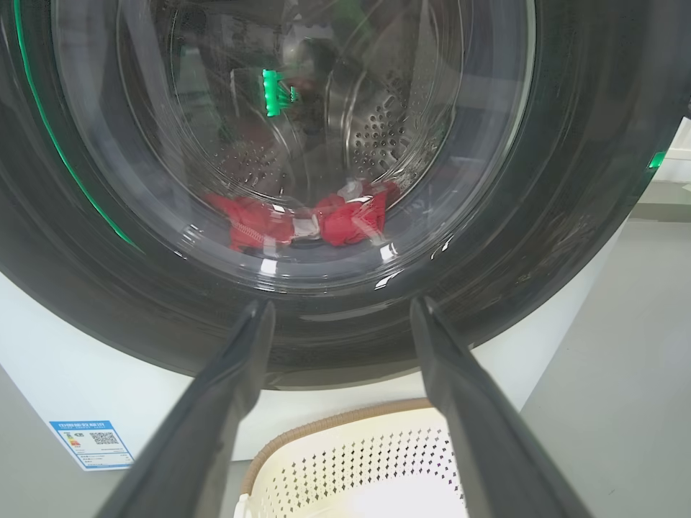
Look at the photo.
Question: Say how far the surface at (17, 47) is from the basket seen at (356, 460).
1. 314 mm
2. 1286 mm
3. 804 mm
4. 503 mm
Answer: 4.

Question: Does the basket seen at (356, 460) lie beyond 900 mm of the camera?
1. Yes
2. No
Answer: 2.

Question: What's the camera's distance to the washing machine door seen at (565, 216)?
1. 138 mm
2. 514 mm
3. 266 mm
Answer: 3.

